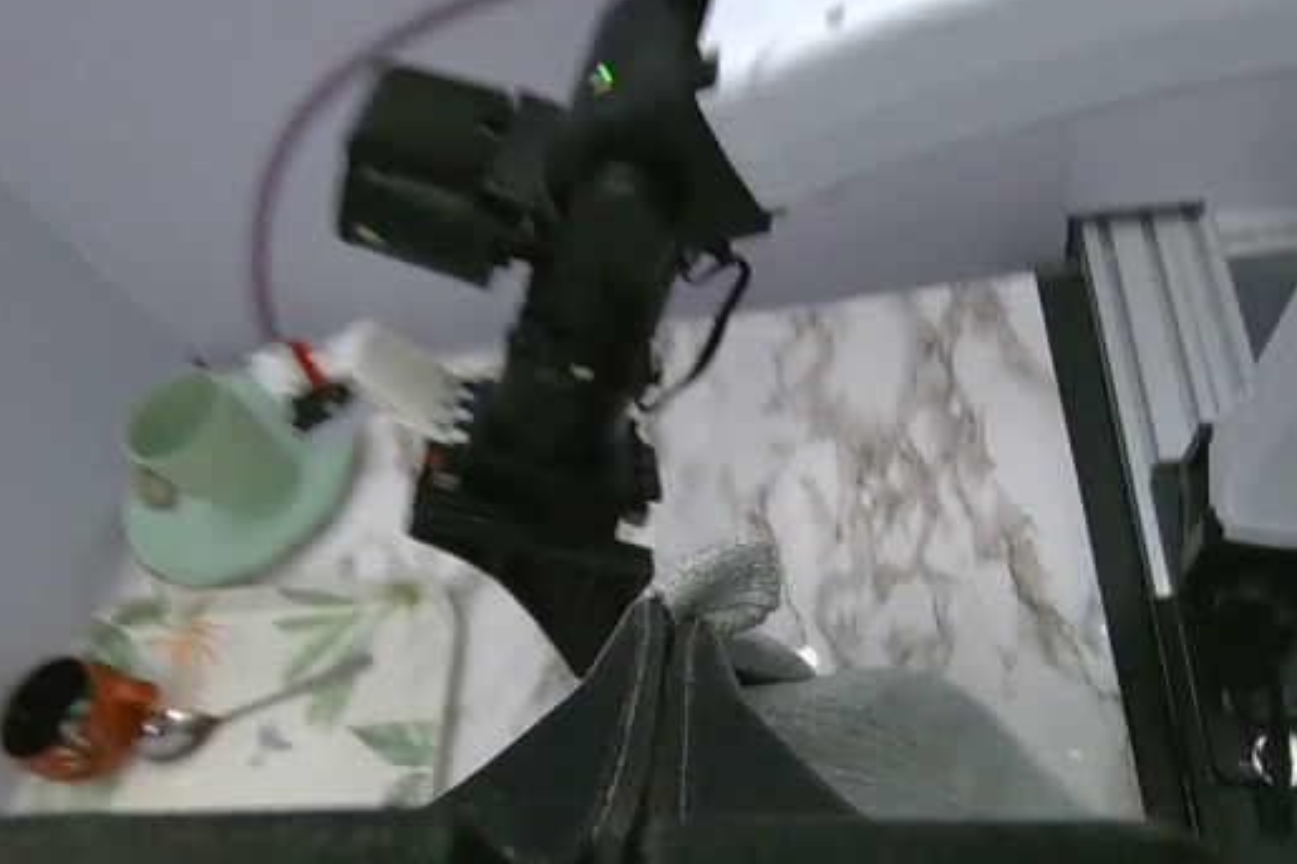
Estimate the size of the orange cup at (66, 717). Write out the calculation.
Physical span ~ 8.8 cm
Opposite edges: (8, 696), (133, 743)
Span in pixels = sqrt((133 - 8)**2 + (743 - 696)**2) = 134 px
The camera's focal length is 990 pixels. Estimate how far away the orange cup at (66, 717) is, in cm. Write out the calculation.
Distance from the camera = focal length * physical span / span in pixels = 990 * 8.8 / 134 = 65.0 cm
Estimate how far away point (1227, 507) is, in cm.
42.8
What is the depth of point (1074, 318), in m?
0.689
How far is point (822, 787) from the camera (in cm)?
8.4
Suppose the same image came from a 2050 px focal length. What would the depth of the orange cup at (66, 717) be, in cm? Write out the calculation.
Distance from the camera = focal length * physical span / span in pixels = 2050 * 8.8 / 134 = 134.6 cm
